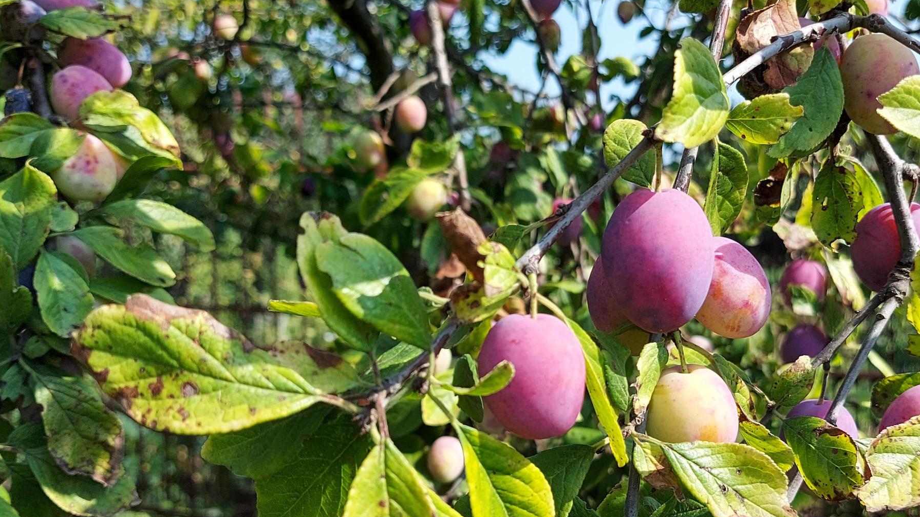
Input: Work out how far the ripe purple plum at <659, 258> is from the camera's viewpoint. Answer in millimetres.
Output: 335 millimetres from the camera.
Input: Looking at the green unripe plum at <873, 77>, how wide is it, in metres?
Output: Maybe 0.030 metres.
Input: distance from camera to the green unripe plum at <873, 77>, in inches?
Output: 16.7 inches or so.
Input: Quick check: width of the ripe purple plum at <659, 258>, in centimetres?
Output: Approximately 3.4 centimetres.
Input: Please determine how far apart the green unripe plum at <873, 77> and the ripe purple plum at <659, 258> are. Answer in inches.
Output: I'd say 6.1 inches.
